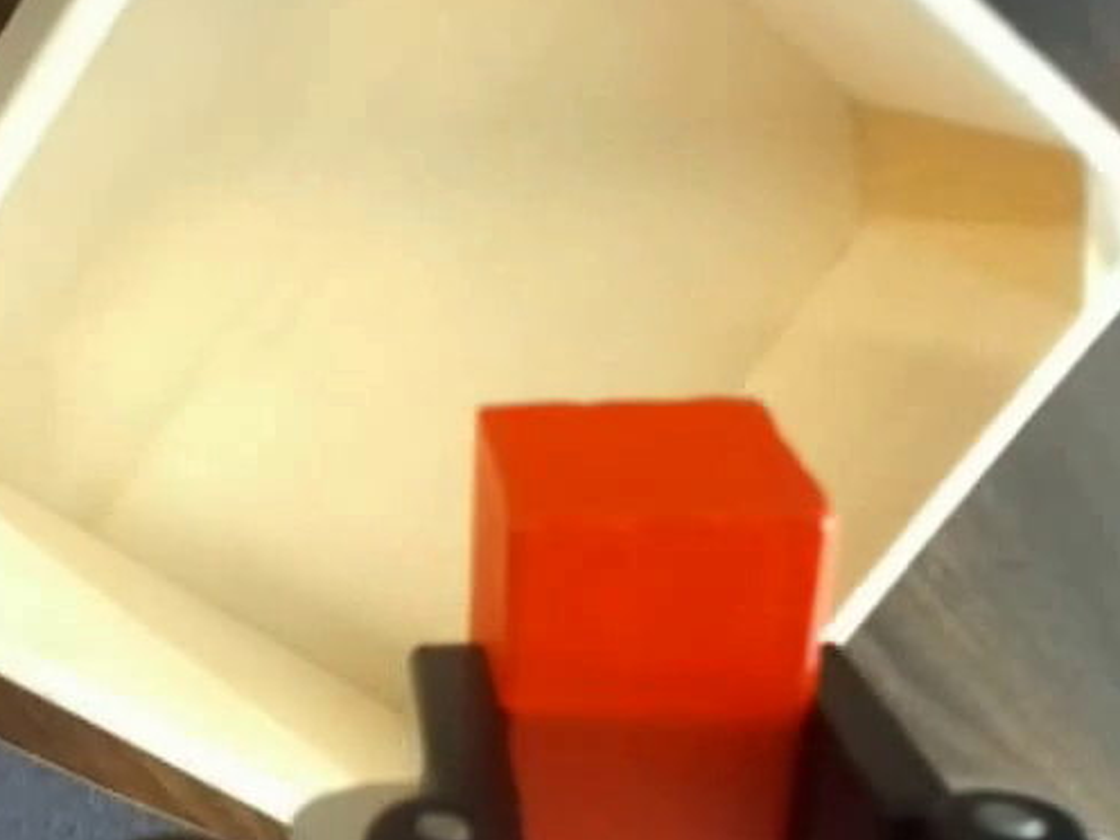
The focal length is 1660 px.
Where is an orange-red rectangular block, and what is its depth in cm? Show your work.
Location: (658, 567)
Edges: (499, 713), (804, 722)
Span in the image = √((804 - 499)² + (722 - 713)²) = 305 px
True span ≈ 2.8 cm
Depth = focal length · true span / span in the image = 1660 · 2.8 / 305 = 15.2 cm
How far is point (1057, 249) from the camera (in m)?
0.22
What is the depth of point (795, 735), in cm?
15.5
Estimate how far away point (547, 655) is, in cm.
14.5
